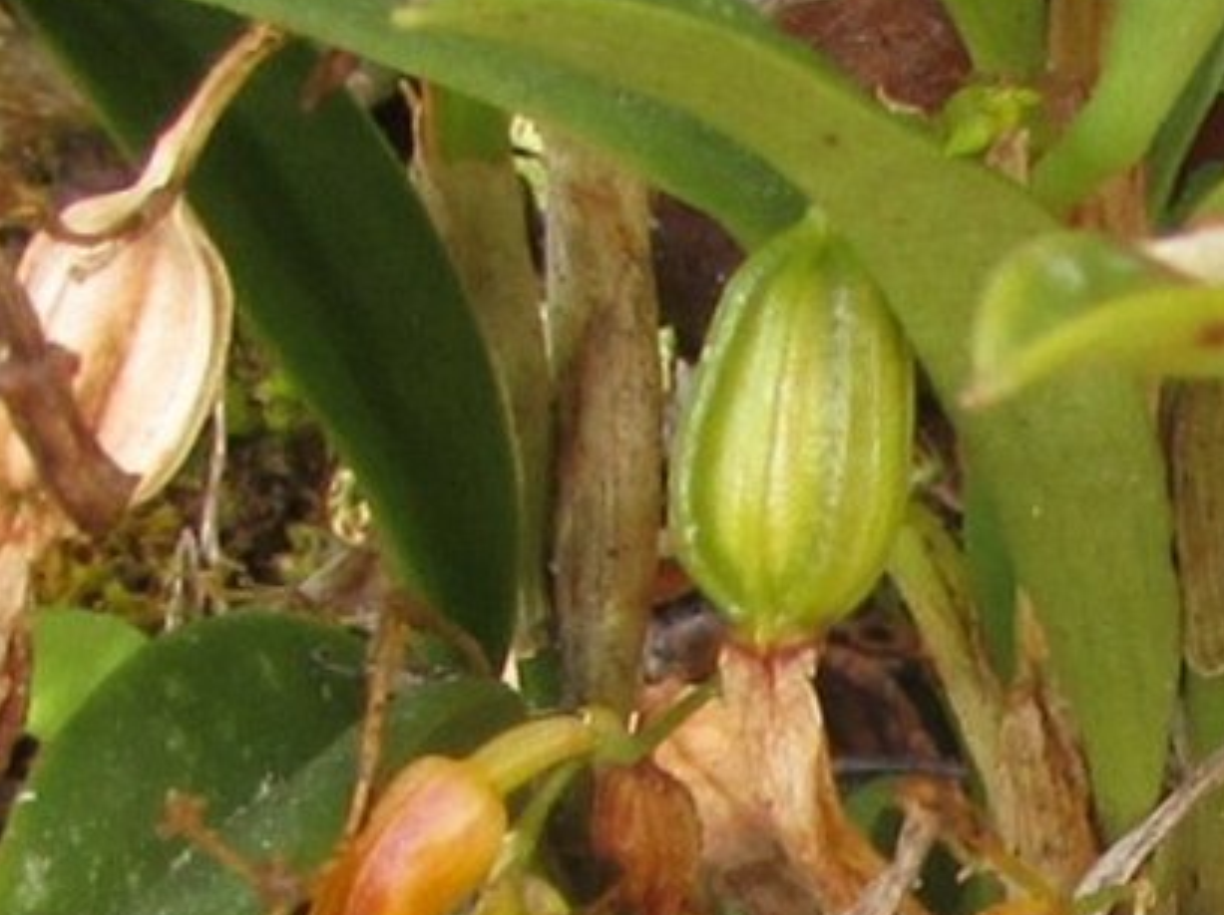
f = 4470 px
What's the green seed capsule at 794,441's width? Something like 1.1 centimetres.
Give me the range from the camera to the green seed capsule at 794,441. Its depth is about 20.9 centimetres.
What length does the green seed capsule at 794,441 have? It comes to about 2.0 centimetres.
